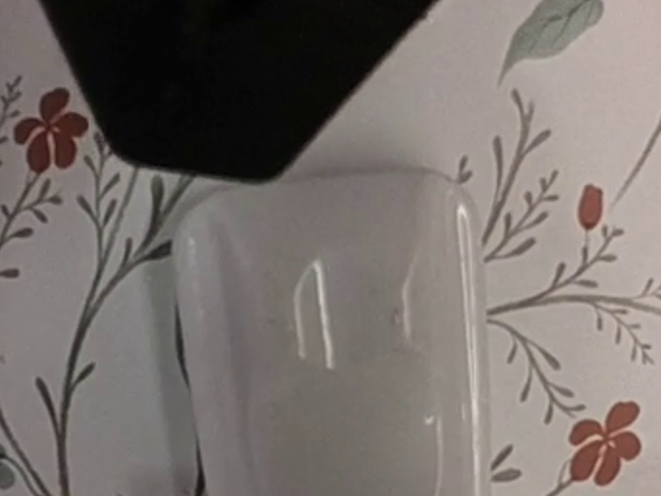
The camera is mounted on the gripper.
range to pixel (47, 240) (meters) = 0.111
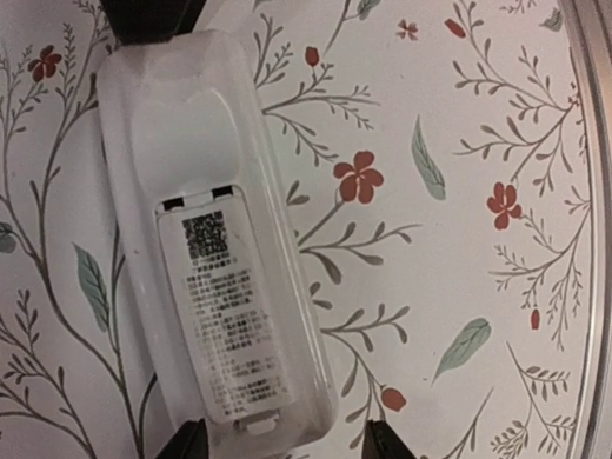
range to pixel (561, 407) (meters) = 0.145
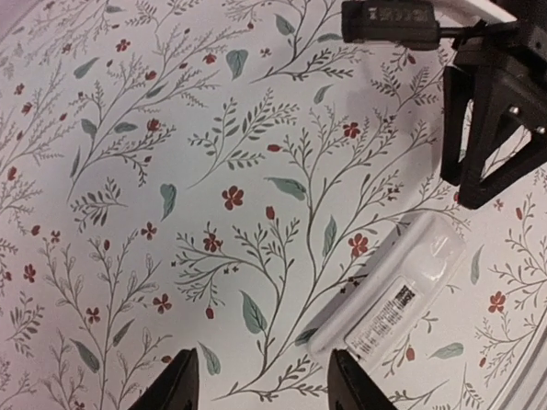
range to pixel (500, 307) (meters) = 0.200
